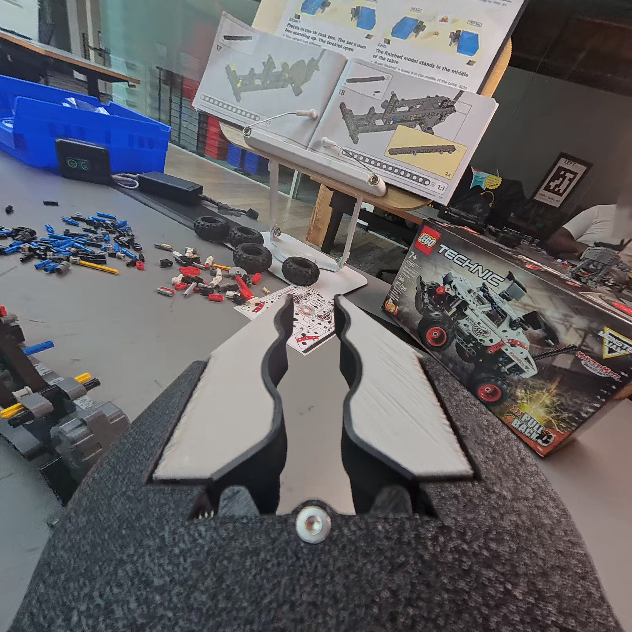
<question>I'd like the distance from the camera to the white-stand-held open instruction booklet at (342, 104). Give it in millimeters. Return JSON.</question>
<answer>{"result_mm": 403}</answer>
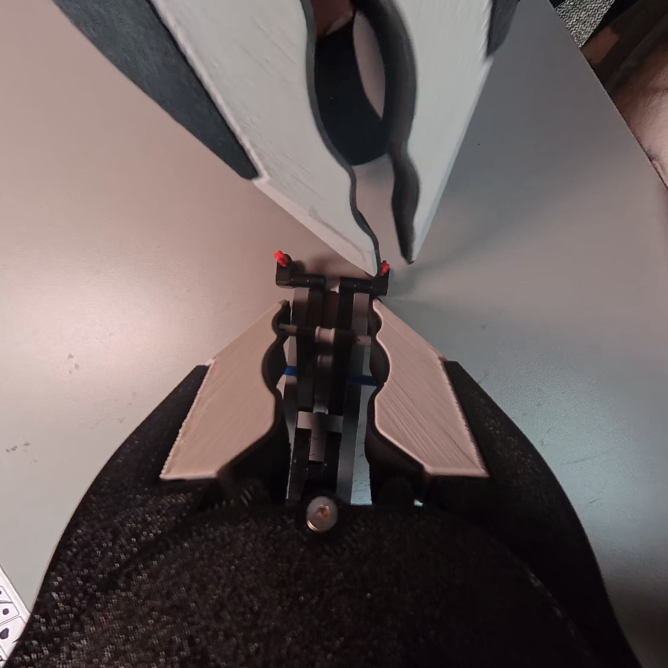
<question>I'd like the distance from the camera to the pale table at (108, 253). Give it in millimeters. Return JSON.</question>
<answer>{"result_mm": 162}</answer>
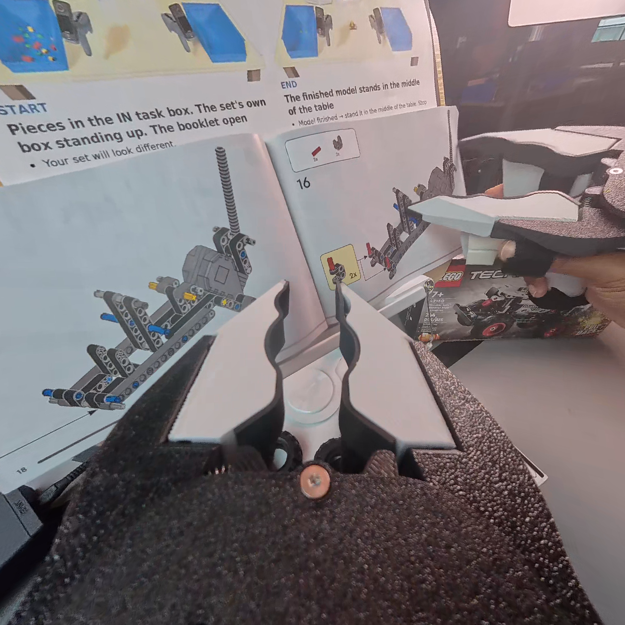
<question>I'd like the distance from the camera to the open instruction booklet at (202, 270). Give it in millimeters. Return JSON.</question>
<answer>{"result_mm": 151}</answer>
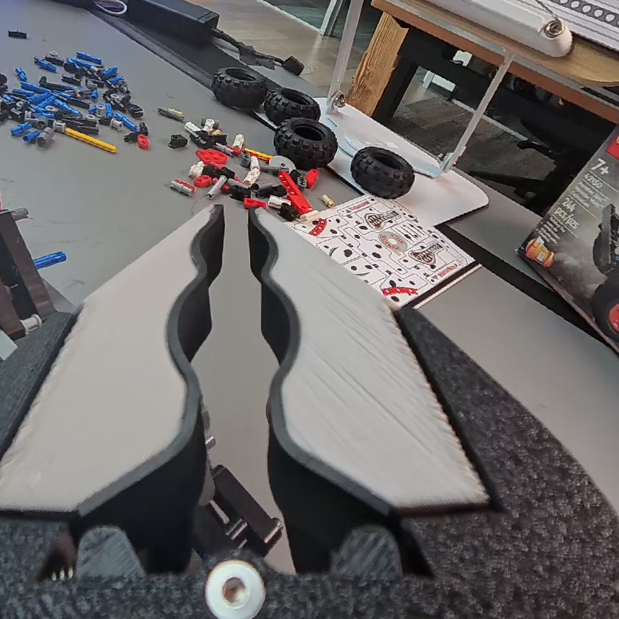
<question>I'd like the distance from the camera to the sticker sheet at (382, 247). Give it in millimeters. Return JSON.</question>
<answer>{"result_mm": 395}</answer>
